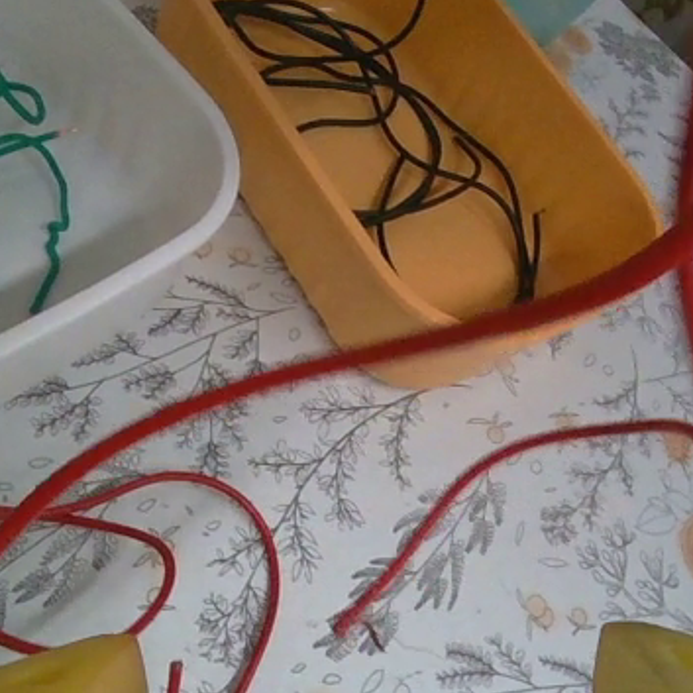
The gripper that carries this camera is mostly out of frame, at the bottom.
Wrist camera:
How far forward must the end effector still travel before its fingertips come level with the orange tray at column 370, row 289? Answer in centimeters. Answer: ~19.0 cm
